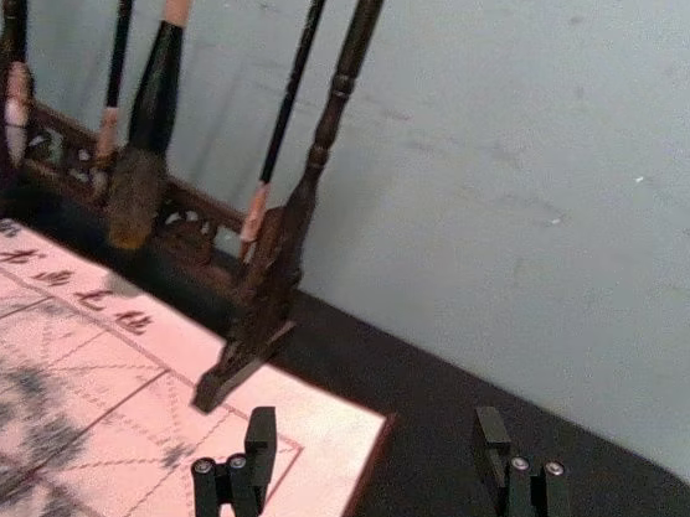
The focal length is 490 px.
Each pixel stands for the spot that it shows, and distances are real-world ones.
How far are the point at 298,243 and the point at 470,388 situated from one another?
20.9 centimetres

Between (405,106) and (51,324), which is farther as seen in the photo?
(405,106)

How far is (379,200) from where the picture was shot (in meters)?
0.407

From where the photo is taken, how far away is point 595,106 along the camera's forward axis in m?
0.335

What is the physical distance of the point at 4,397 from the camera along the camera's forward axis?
0.848ft

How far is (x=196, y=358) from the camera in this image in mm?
329

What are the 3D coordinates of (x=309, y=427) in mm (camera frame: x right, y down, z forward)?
(-23, 108, 310)

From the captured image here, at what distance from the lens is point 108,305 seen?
345 millimetres

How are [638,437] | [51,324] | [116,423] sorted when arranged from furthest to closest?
[638,437]
[51,324]
[116,423]

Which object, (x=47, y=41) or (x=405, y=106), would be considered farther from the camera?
(x=47, y=41)

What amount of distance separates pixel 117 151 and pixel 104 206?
45 millimetres

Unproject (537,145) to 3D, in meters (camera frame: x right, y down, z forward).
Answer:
(0.141, -0.082, 0.355)

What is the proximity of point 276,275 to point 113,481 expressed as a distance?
0.135 meters

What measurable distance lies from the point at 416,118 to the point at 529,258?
0.140 m

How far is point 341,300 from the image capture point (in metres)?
0.444

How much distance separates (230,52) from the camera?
16.25 inches

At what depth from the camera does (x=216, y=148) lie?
0.443 m

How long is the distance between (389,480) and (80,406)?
183mm

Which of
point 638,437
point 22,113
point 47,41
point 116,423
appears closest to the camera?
point 116,423

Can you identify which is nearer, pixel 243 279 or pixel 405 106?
pixel 243 279

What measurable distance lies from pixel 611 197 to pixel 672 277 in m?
0.075

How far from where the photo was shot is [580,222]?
1.185ft

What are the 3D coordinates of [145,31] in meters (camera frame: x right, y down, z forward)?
(-0.175, -0.200, 0.433)
